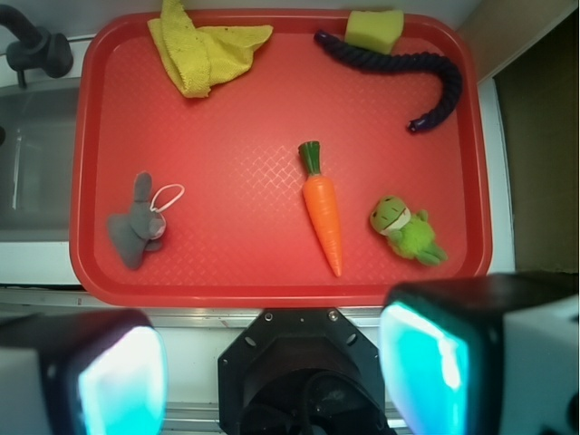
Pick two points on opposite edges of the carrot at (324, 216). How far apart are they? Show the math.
Physical span ≈ 13.2 cm
Opposite edges: (306, 143), (339, 275)
Span in the image = √((339 − 306)² + (275 − 143)²) = 136 px
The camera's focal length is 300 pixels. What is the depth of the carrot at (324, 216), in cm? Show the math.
Depth = focal length × physical span ÷ span in the image = 300 × 13.2 ÷ 136 = 29.1 cm
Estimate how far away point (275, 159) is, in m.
0.300
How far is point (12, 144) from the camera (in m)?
0.304
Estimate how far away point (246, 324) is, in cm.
29.0
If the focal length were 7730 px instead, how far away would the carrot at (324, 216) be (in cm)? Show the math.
Depth = focal length × physical span ÷ span in the image = 7730 × 13.2 ÷ 136 = 750.3 cm
